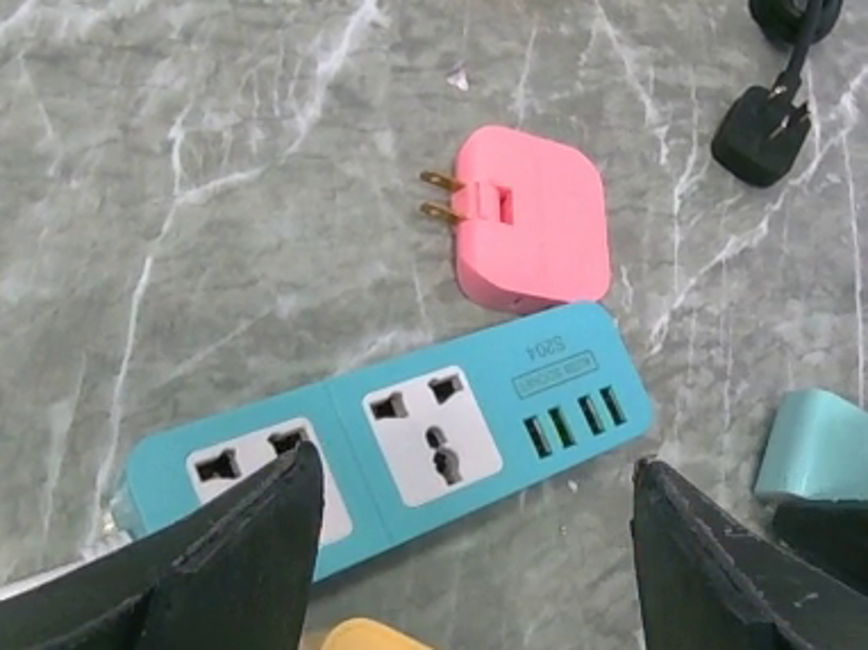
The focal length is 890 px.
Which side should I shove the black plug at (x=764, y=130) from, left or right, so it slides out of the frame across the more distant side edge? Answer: Right
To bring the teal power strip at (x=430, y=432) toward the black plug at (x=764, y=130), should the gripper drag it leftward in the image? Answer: No
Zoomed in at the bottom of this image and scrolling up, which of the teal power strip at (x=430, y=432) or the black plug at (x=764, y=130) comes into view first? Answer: The teal power strip
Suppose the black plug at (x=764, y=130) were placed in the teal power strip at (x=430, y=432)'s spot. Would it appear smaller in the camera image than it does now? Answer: No
